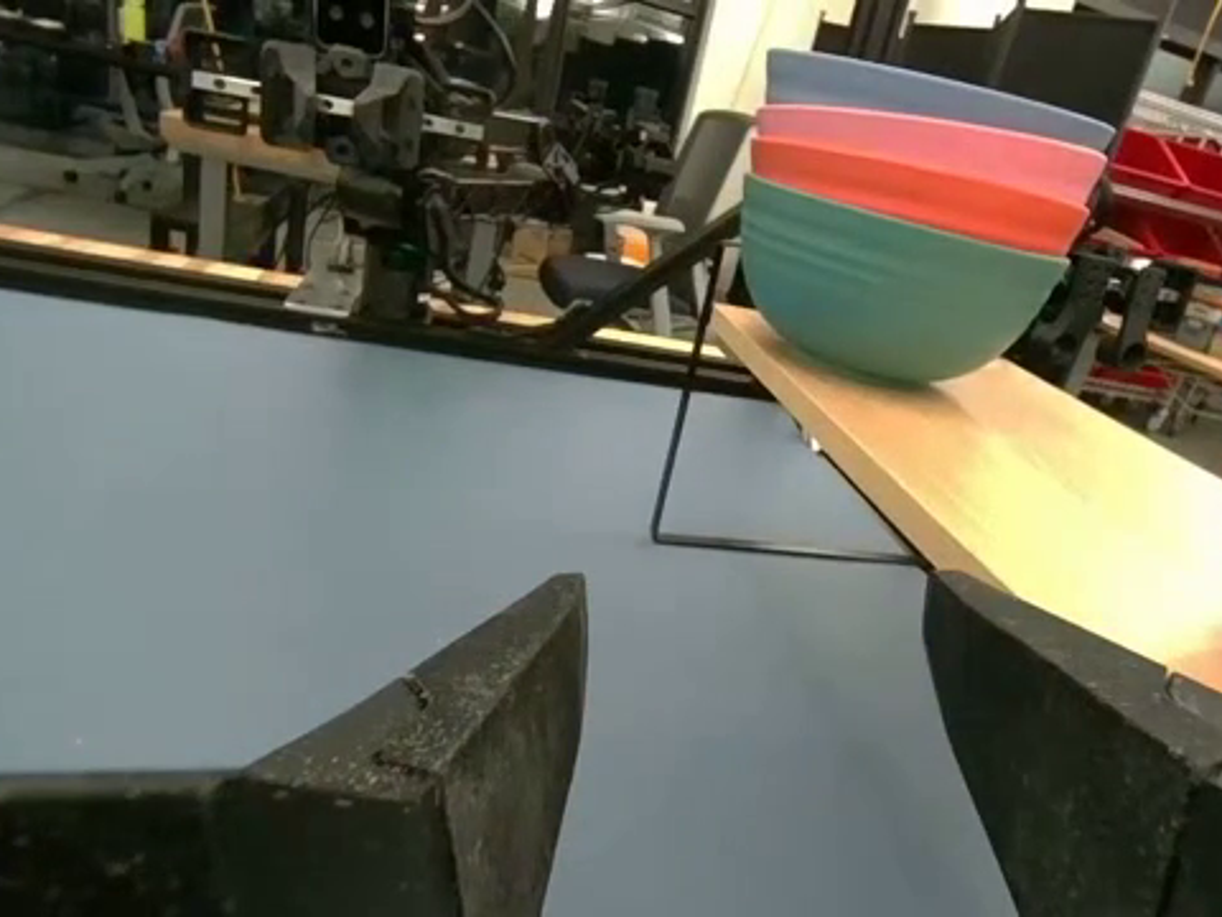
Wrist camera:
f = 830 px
- Someone facing the camera is told to glance toward the light blue bowl near (813, 77). With 12 o'clock straight ahead, should they glance nearer 9 o'clock or 3 o'clock?
= 9 o'clock
- Using clock directions with 12 straight ahead, is the green bowl near (892, 296) nearer 9 o'clock or 3 o'clock for someone behind the camera facing the same way?
= 3 o'clock
- If the image were rotated 180 degrees, which side would the green bowl near (892, 296) be on, right or left?
= left
